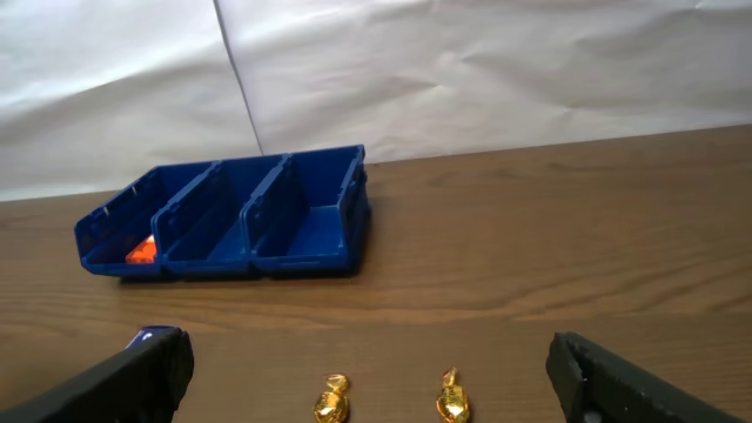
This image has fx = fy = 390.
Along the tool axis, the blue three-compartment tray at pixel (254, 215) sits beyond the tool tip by 26 centimetres.
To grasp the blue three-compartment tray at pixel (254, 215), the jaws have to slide left.
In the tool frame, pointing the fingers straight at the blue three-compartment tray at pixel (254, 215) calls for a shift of 12 centimetres to the left and 11 centimetres down.
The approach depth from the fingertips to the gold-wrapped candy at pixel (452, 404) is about 8 centimetres.
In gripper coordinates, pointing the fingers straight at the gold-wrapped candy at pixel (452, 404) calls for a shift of 5 centimetres to the right and 14 centimetres down.
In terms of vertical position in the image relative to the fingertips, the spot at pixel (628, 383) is further down.
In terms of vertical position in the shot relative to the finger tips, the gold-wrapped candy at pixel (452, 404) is further down.
